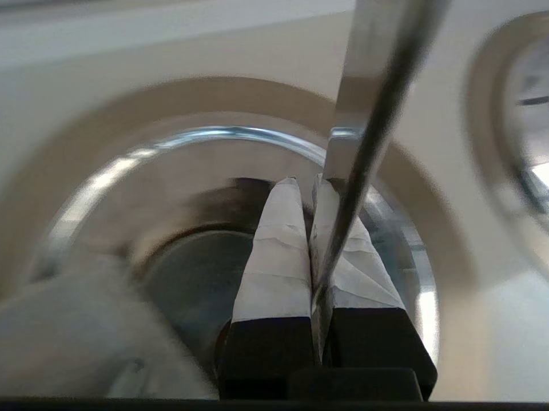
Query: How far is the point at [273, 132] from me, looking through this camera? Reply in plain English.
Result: Relative to the camera, the point at [273, 132] sits at a depth of 0.273m.
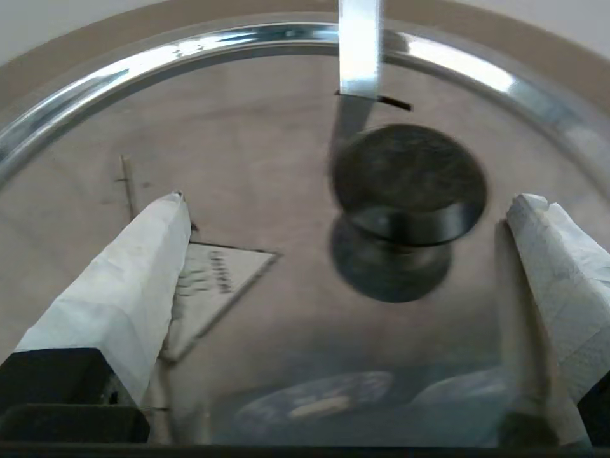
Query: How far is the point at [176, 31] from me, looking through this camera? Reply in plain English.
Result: Relative to the camera, the point at [176, 31] sits at a depth of 0.192m.
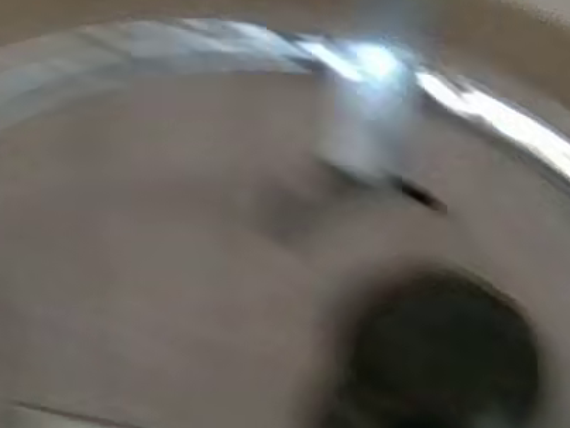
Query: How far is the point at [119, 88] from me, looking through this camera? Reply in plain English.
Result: Relative to the camera, the point at [119, 88] sits at a depth of 0.249m.
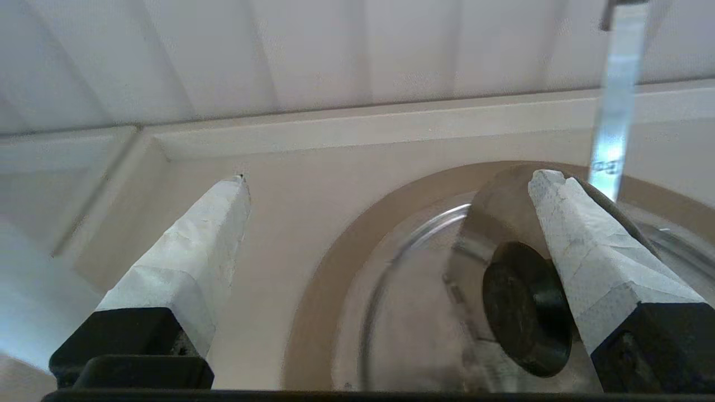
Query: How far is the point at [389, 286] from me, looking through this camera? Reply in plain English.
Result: Relative to the camera, the point at [389, 286] sits at a depth of 0.226m.
